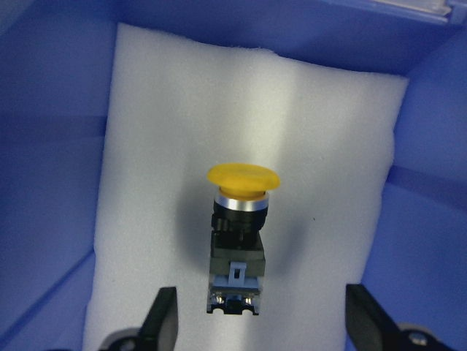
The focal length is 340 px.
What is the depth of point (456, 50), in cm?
16.6
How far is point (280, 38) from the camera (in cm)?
18.7
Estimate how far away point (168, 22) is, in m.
0.19
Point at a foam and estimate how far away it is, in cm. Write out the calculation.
Location: (195, 106)
Edge pixels: (101, 186), (372, 235)
Apparent size = √((372 − 101)² + (235 − 186)²) = 275 px
Real size ≈ 17.1 cm
Distance = focal length × real size / apparent size = 340 × 17.1 / 275 = 21.1 cm
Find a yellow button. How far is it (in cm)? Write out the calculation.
Location: (241, 180)
Edge pixels: (207, 178), (279, 185)
Apparent size = √((279 − 207)² + (185 − 178)²) = 72 px
Real size ≈ 3.9 cm
Distance = focal length × real size / apparent size = 340 × 3.9 / 72 = 18.4 cm
